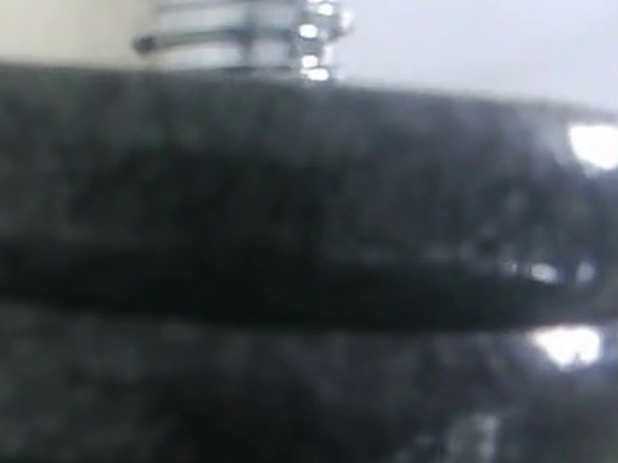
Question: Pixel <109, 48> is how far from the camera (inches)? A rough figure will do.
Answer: I'd say 9 inches.

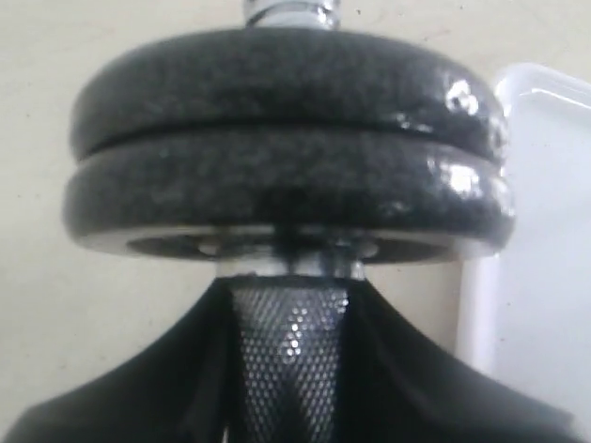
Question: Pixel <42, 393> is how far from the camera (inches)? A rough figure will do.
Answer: I'd say 6 inches.

